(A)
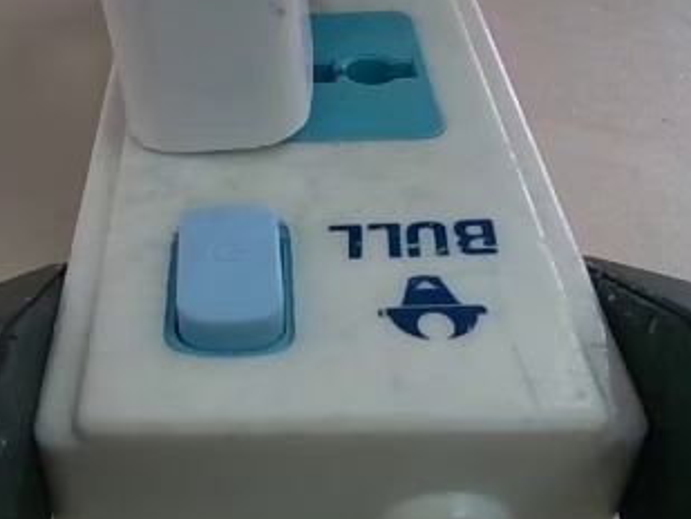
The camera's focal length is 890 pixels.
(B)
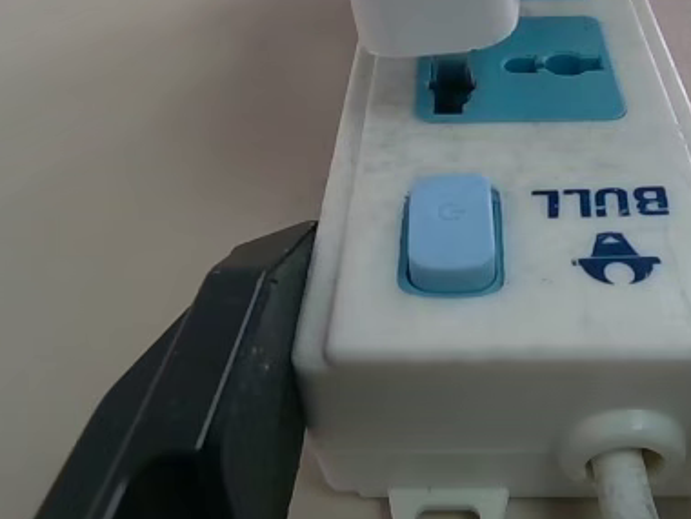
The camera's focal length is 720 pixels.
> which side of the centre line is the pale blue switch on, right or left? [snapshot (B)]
right
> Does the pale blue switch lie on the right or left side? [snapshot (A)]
left
